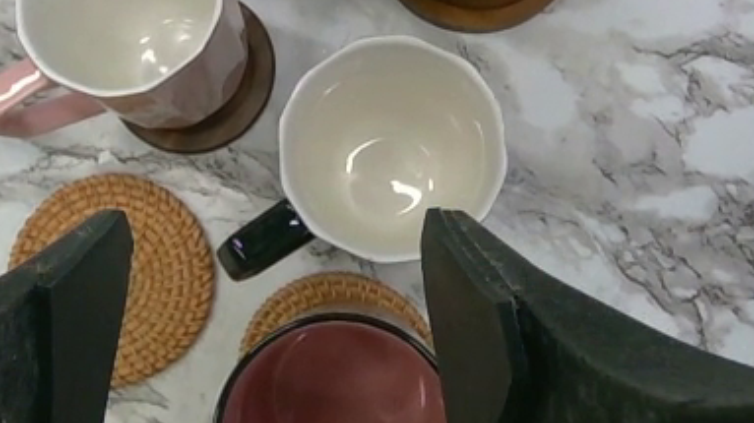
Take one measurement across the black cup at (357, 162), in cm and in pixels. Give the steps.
Actual span ≈ 8.0 cm
Edge pixels: (346, 45), (368, 261)
Apparent span = √((368 - 346)² + (261 - 45)²) = 217 px
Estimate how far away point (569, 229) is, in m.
0.388
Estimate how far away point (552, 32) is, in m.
0.407
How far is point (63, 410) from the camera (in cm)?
10.7
